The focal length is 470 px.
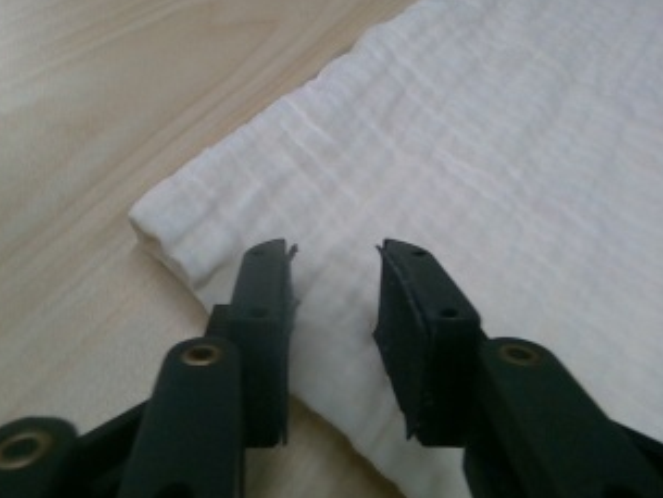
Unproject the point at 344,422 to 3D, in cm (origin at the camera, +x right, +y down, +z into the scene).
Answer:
(0.2, 3.3, 8.9)

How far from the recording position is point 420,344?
75 millimetres

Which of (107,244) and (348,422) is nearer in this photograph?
(348,422)

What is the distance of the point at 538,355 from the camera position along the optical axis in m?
0.072

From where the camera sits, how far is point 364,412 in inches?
3.53

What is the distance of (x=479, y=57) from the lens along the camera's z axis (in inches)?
7.43

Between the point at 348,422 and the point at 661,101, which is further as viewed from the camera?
the point at 661,101

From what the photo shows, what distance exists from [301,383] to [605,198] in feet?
0.413

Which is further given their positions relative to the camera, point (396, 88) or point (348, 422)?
point (396, 88)

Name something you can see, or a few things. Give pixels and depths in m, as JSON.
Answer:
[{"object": "cloth", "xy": [522, 205], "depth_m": 0.144}]

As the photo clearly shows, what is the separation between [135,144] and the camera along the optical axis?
13.2 centimetres

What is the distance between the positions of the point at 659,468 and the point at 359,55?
14.5cm

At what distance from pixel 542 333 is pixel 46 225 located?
0.403 ft

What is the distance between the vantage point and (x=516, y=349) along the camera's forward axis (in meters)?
0.073

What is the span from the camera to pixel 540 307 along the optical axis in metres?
0.118

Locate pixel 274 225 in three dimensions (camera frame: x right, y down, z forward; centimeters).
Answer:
(-1.4, -0.6, 11.1)

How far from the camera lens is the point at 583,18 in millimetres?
228

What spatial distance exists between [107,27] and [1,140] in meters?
0.057
